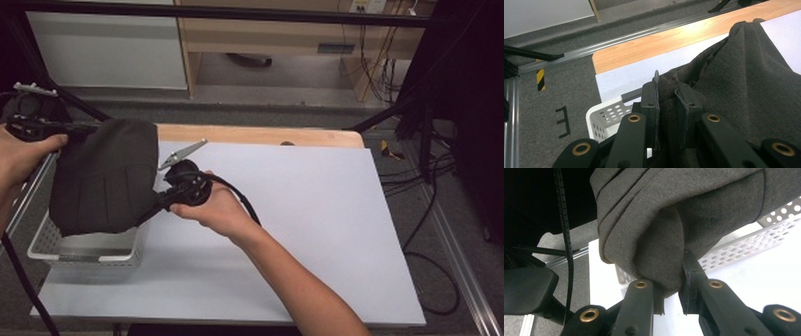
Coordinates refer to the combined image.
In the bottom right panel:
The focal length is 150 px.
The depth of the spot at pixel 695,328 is 0.227 m.
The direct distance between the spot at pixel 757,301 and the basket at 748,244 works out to 0.086 m.
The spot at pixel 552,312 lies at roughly 0.396 m from the camera.
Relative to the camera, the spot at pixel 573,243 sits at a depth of 1.484 m.
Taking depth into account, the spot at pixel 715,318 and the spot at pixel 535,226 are 1.699 m apart.
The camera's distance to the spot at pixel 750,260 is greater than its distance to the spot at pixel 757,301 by 0.038 m.
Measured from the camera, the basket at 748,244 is 0.222 m away.
